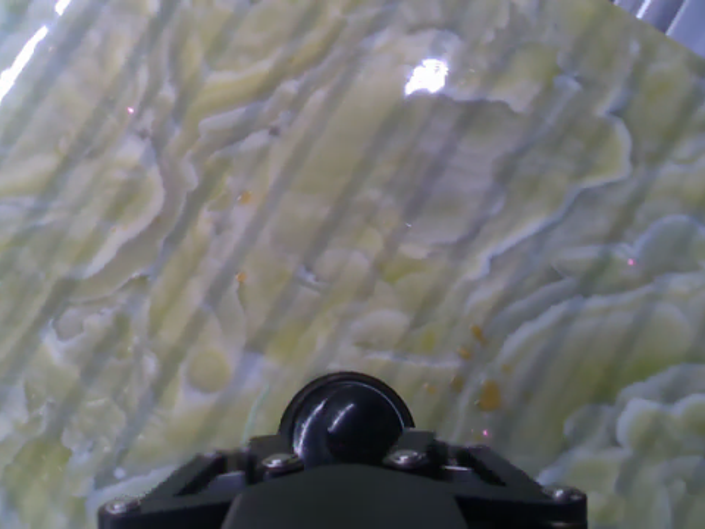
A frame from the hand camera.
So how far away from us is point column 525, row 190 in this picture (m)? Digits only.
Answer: 0.42
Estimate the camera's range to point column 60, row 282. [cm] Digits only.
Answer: 40
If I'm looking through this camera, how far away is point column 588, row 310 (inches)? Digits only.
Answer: 16
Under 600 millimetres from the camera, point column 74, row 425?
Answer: yep
